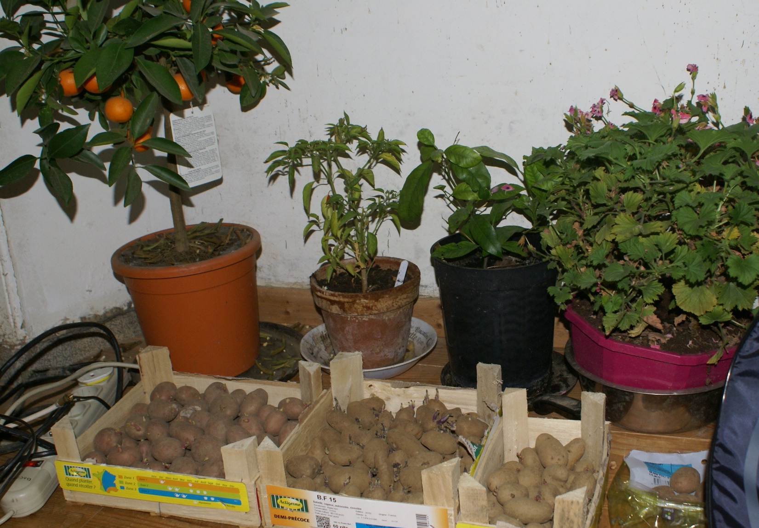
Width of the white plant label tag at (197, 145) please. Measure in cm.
7.9 cm
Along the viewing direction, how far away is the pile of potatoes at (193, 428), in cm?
141.9 cm
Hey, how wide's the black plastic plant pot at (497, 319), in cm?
21.1 cm
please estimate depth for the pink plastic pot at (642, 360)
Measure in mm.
1415 mm
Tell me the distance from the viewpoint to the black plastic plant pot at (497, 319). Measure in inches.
60.9 in
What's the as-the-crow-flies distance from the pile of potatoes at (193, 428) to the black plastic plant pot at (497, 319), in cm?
51.8 cm
